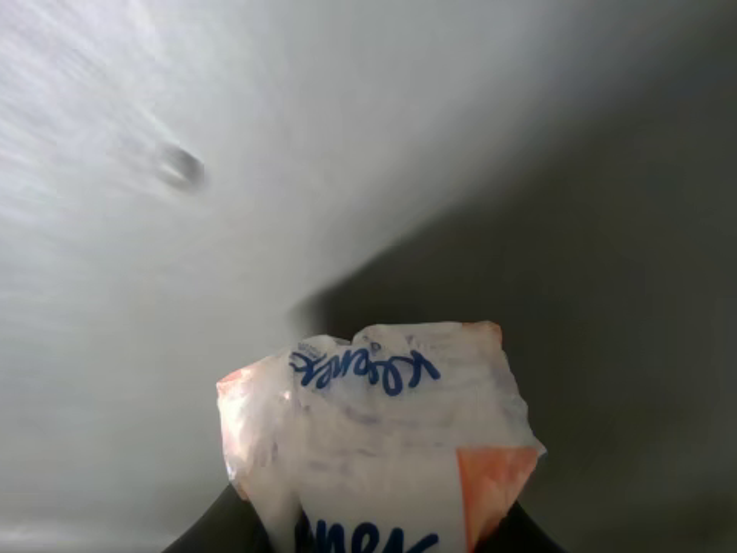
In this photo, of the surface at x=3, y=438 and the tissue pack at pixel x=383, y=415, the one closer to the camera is the tissue pack at pixel x=383, y=415.
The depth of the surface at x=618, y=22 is seven centimetres.
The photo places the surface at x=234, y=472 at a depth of seven centimetres.
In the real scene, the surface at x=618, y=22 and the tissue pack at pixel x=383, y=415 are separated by six centimetres, point to point.
